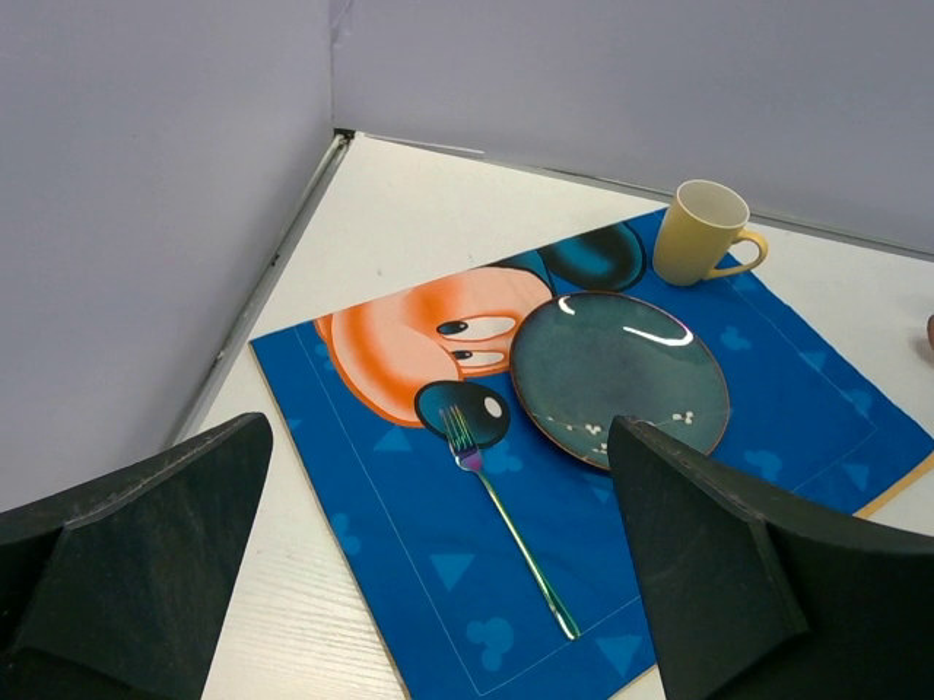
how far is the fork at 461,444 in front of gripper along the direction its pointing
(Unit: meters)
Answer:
0.18
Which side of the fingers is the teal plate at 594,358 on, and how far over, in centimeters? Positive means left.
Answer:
-14
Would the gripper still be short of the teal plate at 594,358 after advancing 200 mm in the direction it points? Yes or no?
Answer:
yes
